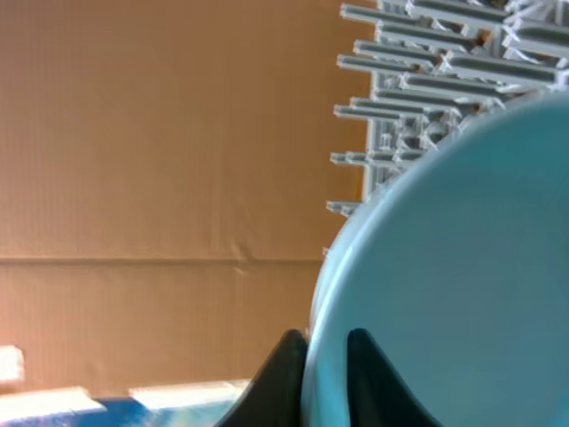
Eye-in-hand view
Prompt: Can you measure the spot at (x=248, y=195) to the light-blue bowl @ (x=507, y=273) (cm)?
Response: 49.6 centimetres.

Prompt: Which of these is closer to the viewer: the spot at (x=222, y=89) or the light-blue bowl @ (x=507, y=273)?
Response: The light-blue bowl @ (x=507, y=273).

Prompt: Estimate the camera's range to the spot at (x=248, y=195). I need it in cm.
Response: 59.4 centimetres.

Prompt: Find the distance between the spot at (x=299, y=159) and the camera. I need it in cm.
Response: 59.4 centimetres.

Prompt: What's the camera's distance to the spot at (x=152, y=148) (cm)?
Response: 56.1 centimetres.

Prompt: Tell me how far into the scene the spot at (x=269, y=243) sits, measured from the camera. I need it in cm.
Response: 61.5 centimetres.

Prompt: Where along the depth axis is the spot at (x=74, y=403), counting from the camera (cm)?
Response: 61.7 centimetres.

